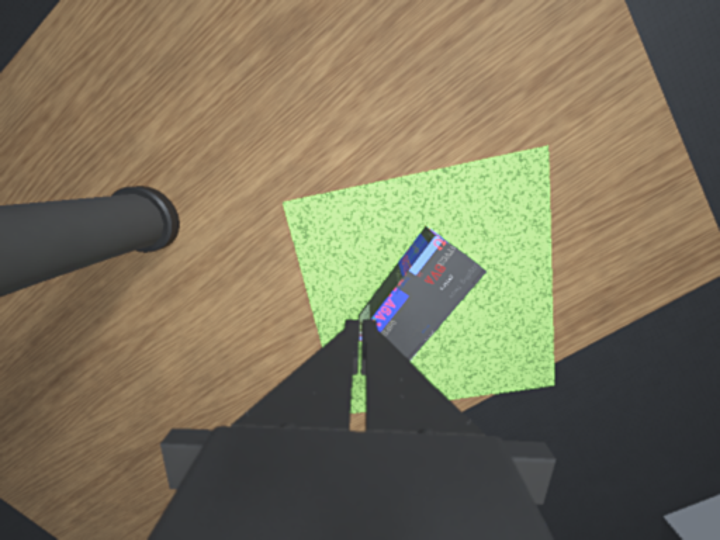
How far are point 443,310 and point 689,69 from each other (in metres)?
1.58

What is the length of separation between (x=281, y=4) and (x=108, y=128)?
10.62 inches

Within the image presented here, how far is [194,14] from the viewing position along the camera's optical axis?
35.4 cm

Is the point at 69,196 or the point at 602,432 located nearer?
the point at 69,196

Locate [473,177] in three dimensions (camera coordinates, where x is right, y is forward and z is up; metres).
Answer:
(0.147, 0.395, 0.120)

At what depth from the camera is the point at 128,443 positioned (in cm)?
55.5

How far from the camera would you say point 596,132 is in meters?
0.38

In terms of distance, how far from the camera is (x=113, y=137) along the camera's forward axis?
1.304ft

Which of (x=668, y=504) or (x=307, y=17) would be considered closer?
(x=307, y=17)

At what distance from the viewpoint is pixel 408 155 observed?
391 millimetres

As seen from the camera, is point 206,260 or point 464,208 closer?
point 464,208

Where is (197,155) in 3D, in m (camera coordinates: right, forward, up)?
(-0.214, 0.400, 0.151)

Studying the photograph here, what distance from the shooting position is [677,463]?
168.8 centimetres

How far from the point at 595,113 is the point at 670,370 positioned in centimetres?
184.4

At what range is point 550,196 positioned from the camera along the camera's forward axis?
39.9 cm

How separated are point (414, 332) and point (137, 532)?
2.434 feet

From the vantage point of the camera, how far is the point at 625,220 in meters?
0.41
